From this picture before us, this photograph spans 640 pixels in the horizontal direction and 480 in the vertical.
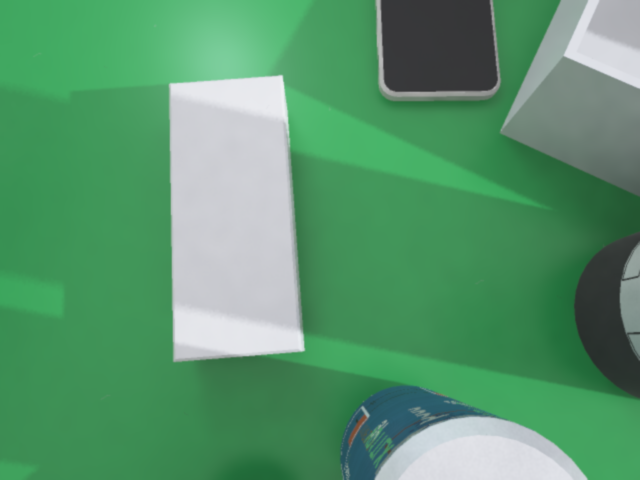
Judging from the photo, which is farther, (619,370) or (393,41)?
(393,41)

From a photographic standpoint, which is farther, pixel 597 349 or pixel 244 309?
pixel 597 349

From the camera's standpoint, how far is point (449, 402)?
16.8cm

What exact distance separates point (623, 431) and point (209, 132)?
0.251 meters

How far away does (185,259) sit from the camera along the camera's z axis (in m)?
0.224

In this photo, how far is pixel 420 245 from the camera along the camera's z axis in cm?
26.4

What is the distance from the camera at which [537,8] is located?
0.295 metres

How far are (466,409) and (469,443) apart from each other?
22 mm

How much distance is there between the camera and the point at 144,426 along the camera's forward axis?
0.244 metres

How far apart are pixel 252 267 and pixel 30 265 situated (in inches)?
5.11

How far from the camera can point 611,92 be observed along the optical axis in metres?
0.210

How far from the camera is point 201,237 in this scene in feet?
0.741

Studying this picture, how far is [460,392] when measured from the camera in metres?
0.247

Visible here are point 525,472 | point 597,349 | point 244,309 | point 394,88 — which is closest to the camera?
point 525,472

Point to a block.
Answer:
[233, 221]

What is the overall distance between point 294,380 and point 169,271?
0.286ft

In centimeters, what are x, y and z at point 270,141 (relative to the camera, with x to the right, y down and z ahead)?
(-2.4, -4.7, 23.6)

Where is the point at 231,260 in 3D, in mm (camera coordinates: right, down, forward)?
(-40, 9, 223)
